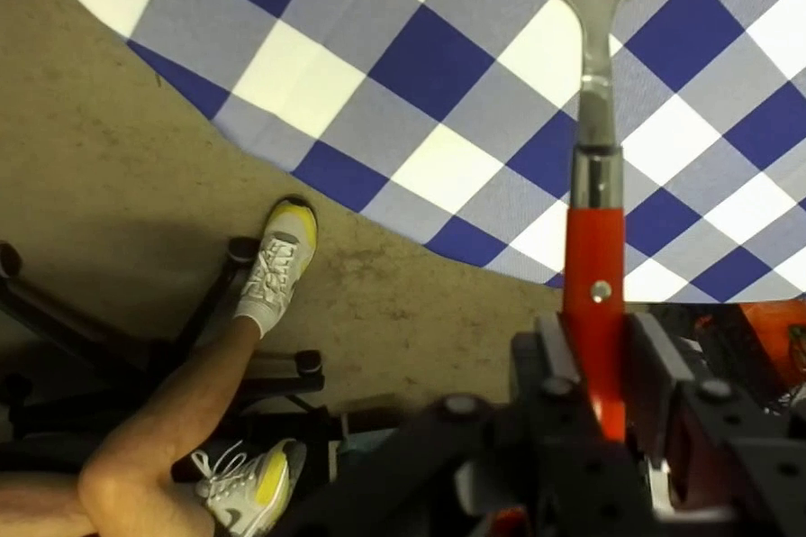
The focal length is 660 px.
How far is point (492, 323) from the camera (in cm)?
162.4
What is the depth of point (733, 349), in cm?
142.2
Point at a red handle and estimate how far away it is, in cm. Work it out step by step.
Position in the image: (593, 245)
Endpoints: (566, 324), (621, 324)
Size in pixels = 621 − 566 = 55 px
Real size ≈ 1.3 cm
Distance from the camera = focal length × real size ÷ size in pixels = 660 × 1.3 ÷ 55 = 15.6 cm
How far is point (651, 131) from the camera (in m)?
0.344
